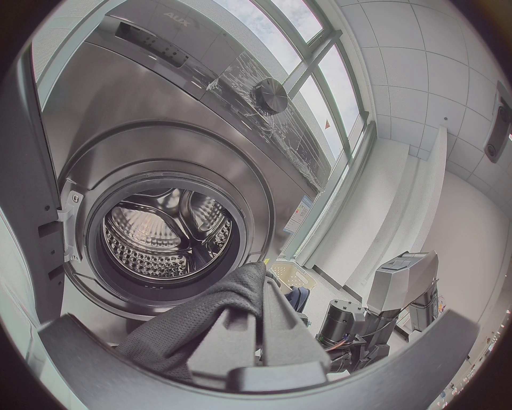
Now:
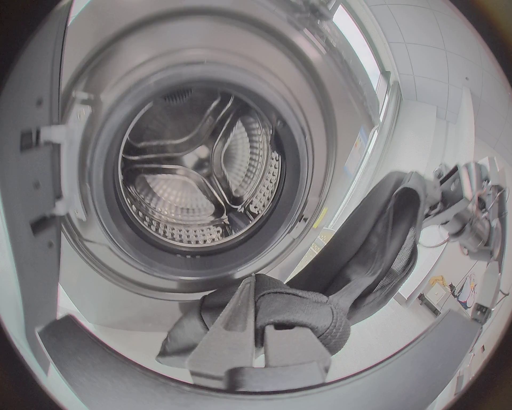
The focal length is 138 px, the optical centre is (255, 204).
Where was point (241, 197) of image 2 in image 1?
[205, 232]
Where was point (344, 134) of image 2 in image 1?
[283, 207]
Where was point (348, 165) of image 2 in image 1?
[288, 227]
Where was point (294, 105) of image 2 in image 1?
[235, 195]
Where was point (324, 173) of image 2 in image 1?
[263, 236]
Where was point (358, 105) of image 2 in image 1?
[301, 181]
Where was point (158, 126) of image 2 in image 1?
hidden
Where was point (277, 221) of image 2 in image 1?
[224, 268]
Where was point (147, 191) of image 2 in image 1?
[123, 222]
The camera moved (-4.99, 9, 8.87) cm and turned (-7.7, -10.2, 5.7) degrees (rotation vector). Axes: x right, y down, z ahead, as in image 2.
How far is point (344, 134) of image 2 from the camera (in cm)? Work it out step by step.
Same point in image 1: (283, 207)
Lens distortion: too large to triangulate
Estimated depth ≈ 22.2 cm
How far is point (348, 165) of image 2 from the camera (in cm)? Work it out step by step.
Same point in image 1: (288, 227)
Lens distortion: too large to triangulate
Estimated depth ≈ 27.2 cm
